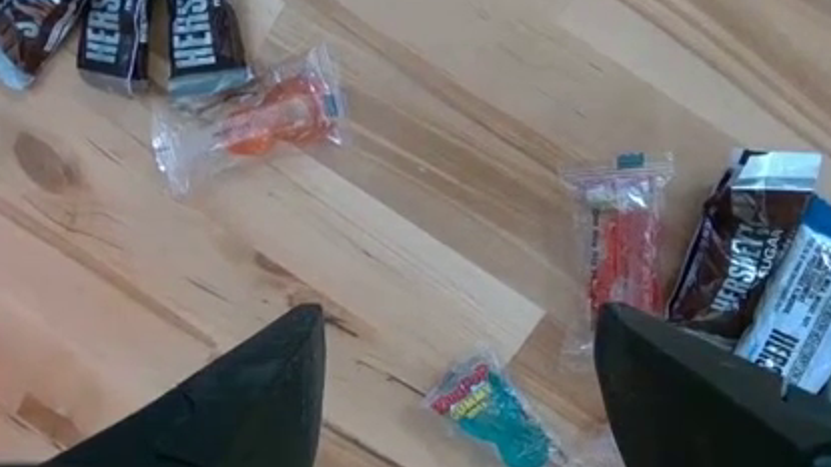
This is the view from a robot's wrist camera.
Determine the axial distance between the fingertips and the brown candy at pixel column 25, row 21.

15.7 centimeters

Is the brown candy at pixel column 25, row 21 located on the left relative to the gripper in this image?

yes

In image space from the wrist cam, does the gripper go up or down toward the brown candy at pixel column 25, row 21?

up

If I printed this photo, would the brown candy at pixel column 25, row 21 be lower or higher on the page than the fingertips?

higher

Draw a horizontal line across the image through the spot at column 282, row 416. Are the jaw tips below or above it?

above

